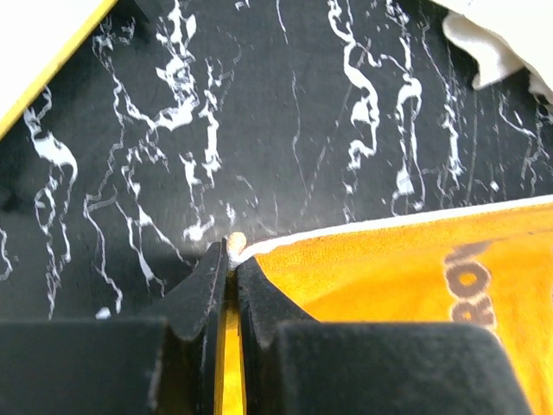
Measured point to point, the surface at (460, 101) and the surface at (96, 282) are 30.3 centimeters apart.
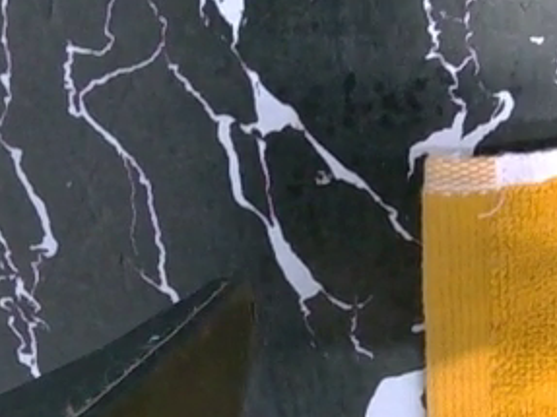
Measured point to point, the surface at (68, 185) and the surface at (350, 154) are 5.4 centimeters apart.
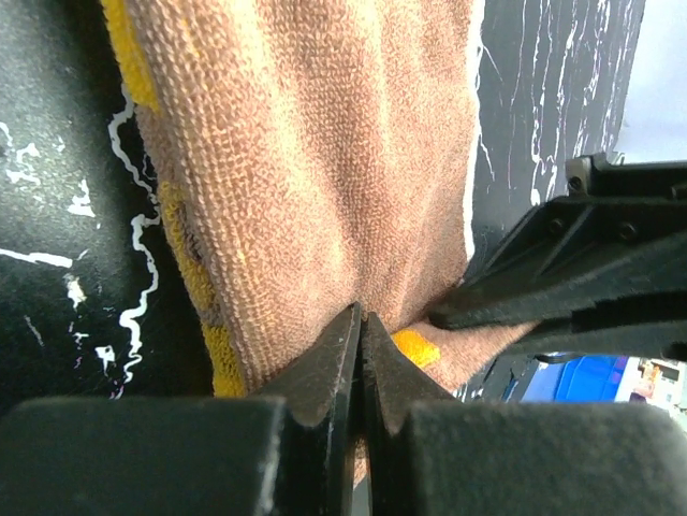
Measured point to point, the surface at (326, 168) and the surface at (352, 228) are 2.1 centimeters apart.
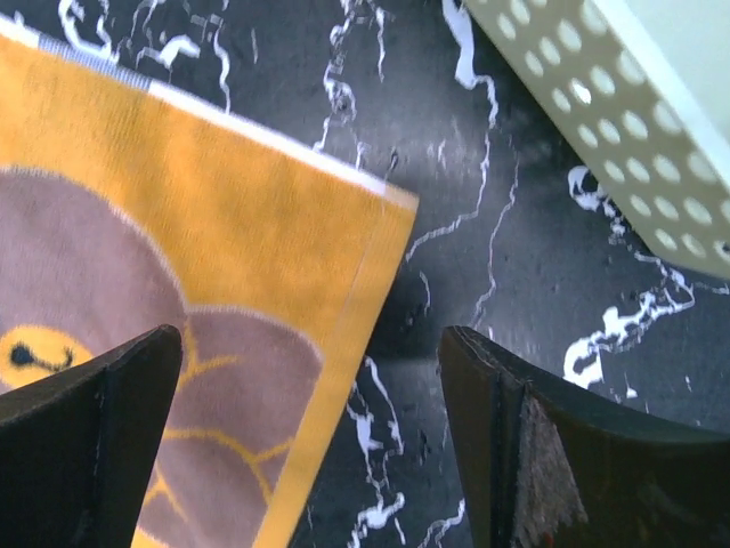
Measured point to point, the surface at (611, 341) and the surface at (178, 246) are 17.8 centimeters apart.
